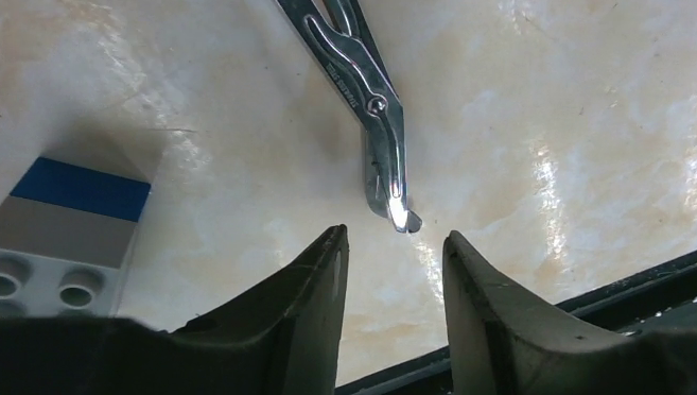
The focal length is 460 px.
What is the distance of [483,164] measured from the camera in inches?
6.54

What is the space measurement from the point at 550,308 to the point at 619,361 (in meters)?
0.05

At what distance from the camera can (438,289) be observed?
20.5 cm

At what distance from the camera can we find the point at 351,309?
8.07 inches

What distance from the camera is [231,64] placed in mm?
134

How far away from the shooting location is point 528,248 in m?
0.20

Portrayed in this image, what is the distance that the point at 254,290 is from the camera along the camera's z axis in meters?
0.10

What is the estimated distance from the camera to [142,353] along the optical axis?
0.04m

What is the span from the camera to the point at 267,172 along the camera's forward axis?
157 mm

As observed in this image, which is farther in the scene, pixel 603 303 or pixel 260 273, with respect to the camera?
pixel 603 303

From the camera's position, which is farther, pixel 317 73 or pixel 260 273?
pixel 260 273

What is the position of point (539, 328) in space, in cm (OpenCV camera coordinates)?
(3.1, 2.1, 7.1)

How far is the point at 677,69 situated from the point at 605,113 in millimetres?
29

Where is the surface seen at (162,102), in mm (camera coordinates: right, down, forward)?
(-54, -28, 139)

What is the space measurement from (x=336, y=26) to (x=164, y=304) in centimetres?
12.8

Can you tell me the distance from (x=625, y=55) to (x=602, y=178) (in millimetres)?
53

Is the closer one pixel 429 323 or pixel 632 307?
pixel 429 323

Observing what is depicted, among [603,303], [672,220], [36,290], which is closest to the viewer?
[36,290]

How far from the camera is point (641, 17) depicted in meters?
0.14

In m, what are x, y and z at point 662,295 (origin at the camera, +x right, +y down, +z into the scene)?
(0.175, 0.055, 0.240)

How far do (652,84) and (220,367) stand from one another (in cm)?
17.3

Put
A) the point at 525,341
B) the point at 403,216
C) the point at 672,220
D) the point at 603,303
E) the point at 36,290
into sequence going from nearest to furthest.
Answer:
the point at 525,341 < the point at 36,290 < the point at 403,216 < the point at 672,220 < the point at 603,303

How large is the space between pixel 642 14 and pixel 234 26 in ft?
0.42
